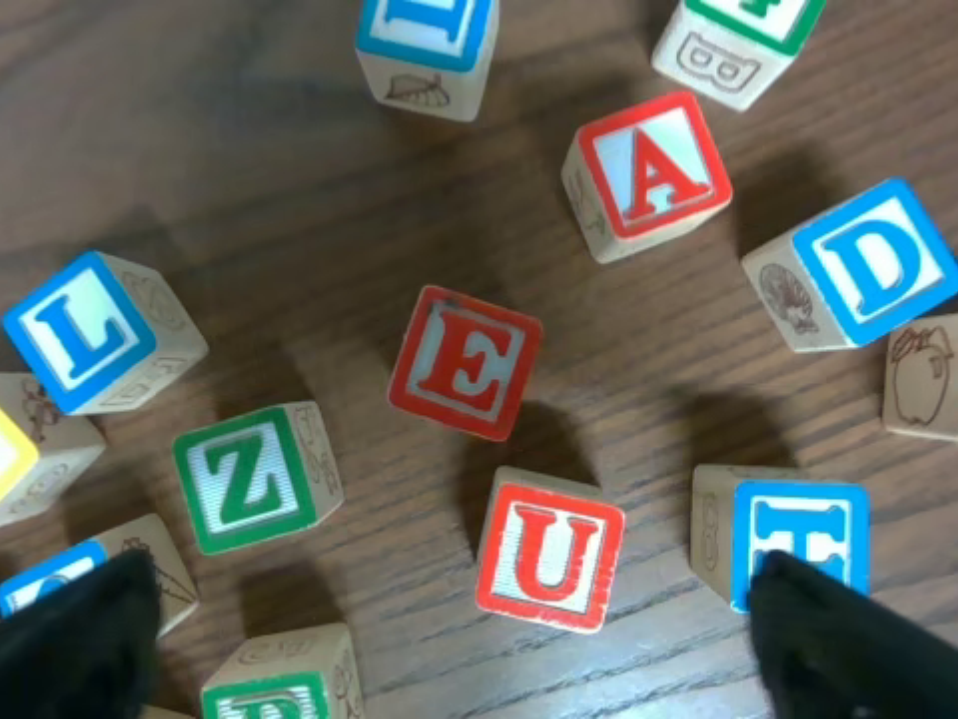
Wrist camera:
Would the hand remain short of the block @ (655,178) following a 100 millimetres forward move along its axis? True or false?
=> False
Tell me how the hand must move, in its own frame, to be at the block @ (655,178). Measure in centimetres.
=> right: 4.9, then up: 4.4, then forward: 8.3
